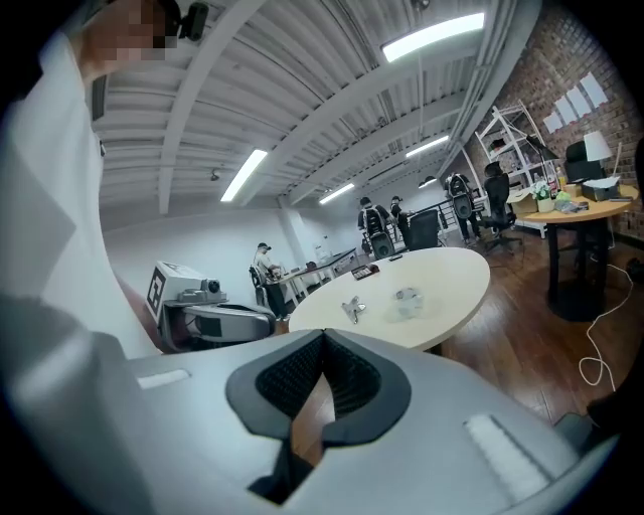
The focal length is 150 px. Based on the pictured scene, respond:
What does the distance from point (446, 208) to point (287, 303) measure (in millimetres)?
5581

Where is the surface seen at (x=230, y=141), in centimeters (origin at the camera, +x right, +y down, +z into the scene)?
(-134.2, -165.2, 167.8)

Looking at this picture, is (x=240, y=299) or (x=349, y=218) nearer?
(x=240, y=299)

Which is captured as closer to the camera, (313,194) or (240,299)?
(240,299)

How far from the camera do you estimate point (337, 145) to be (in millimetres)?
2843

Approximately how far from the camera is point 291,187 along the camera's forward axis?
4.057 meters

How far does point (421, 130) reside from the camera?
2.699 m

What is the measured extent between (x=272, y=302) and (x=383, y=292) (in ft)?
8.423

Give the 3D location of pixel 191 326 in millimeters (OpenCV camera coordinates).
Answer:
(-145, 77, 126)

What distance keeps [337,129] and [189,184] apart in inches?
112.16

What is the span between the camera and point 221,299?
19.4 centimetres

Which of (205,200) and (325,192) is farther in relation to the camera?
(325,192)

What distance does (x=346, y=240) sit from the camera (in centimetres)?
519.6

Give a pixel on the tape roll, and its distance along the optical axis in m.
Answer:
[408,297], 0.433 m

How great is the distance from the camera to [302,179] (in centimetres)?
381.6

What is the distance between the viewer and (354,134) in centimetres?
260.4

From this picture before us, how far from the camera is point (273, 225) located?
12.868ft

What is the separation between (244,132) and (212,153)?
576 mm
